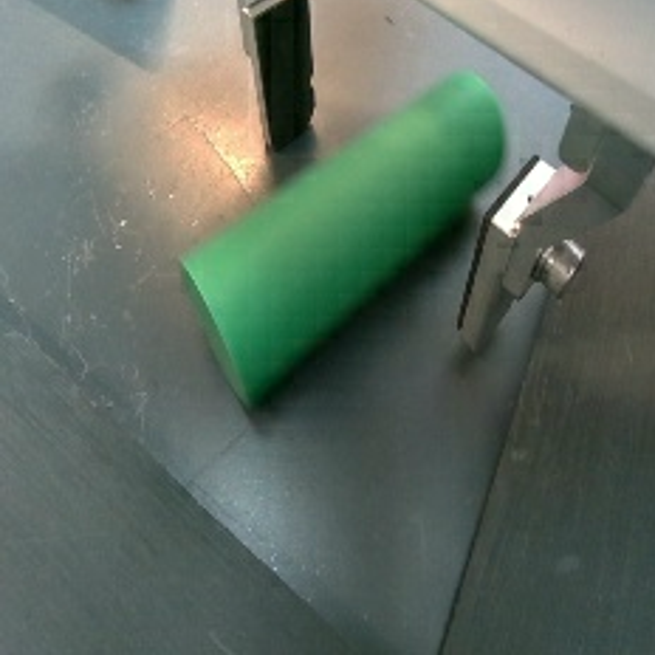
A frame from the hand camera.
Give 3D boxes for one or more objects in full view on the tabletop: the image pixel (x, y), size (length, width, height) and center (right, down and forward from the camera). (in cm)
- green cylinder: [280, 278], [9.7, 3.0, 3.3], [1.1, -2.3, 12.8] cm

